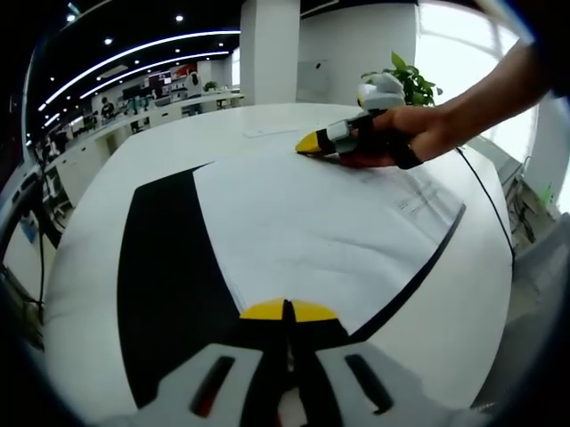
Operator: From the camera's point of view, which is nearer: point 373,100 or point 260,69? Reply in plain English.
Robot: The nearer to the camera, of point 373,100 and point 260,69, is point 373,100.
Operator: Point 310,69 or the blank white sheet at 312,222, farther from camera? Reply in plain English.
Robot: Of the pair point 310,69 and the blank white sheet at 312,222, the one farther out is point 310,69.
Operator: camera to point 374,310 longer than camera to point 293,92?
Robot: no
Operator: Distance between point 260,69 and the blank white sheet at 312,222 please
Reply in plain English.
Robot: The straight-line distance between point 260,69 and the blank white sheet at 312,222 is 2818 mm.
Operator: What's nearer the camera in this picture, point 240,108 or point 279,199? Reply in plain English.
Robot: Of point 279,199 and point 240,108, the one nearer the lens is point 279,199.
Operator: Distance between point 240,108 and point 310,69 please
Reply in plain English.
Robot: Point 240,108 and point 310,69 are 2878 mm apart.
